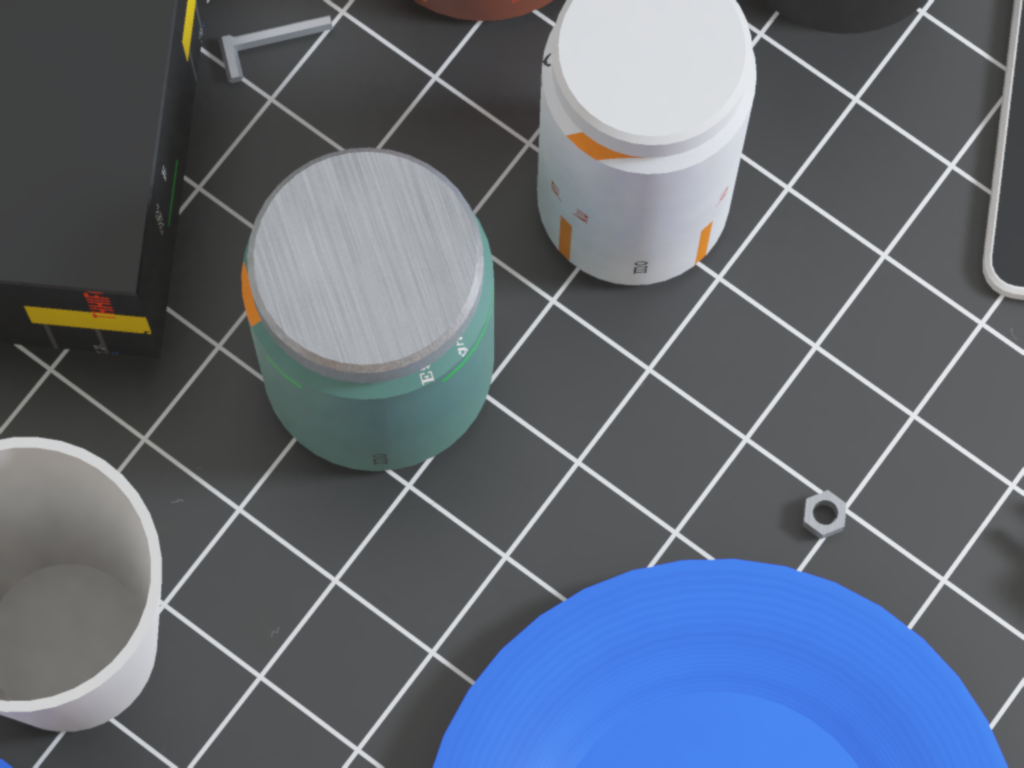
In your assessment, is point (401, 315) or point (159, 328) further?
point (159, 328)

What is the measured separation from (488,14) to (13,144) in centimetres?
17.1

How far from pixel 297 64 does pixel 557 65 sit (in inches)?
6.59

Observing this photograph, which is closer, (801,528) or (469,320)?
(469,320)

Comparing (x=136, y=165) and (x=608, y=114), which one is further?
(x=136, y=165)

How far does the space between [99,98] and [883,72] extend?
10.38 inches

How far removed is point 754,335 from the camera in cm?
106.7

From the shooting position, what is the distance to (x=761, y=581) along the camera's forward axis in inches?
40.58

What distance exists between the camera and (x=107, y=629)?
103.6 cm

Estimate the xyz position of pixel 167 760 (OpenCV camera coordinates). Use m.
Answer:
(-0.108, 0.118, 1.029)

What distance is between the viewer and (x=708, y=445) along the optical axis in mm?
1058

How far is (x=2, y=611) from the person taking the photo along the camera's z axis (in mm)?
1038

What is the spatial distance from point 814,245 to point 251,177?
0.186m

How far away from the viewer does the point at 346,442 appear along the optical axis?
1017 millimetres

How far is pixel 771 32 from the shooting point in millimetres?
1095

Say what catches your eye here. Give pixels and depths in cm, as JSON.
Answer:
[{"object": "nut", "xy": [830, 502], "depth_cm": 104.7}]

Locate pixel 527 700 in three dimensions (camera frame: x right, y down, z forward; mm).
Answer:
(5, 99, 1023)

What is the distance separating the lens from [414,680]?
1.037m
